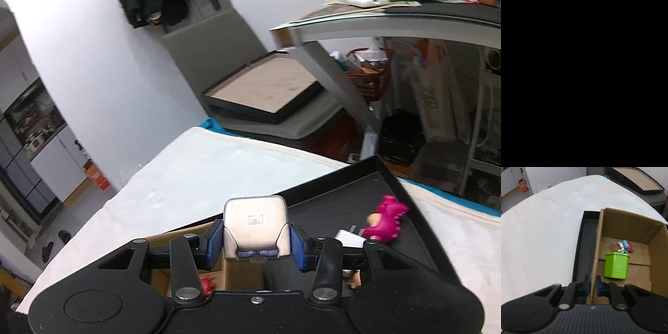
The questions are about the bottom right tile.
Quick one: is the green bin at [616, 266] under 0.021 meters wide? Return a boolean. False
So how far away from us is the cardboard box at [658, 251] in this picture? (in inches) 7.1 inches.
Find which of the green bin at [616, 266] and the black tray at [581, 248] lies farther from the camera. It would be the black tray.
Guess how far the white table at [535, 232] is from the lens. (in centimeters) Maybe 26.8 centimeters.
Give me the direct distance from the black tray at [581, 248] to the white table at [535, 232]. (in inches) Straight line: 6.6 inches.
